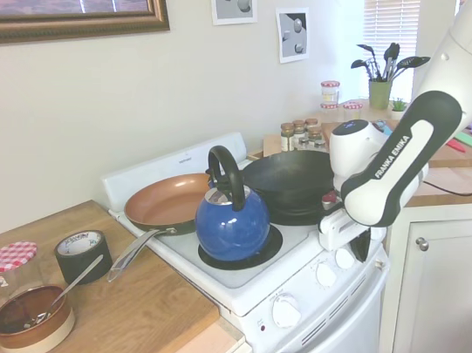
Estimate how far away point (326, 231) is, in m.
0.688
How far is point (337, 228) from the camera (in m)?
0.692
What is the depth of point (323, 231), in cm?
69.6
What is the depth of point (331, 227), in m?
0.682
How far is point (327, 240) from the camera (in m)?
0.694
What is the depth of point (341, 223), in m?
0.693
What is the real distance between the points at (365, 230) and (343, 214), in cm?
10.3
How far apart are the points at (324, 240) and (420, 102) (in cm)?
36.5
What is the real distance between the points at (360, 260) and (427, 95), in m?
0.477
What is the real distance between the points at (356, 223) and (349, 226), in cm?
2.0
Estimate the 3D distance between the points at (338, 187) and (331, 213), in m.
0.055
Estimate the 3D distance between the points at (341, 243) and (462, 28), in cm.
45.9
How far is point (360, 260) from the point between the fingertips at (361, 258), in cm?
1.4
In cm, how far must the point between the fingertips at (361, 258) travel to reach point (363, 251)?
3.5
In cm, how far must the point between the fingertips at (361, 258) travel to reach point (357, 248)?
5.2
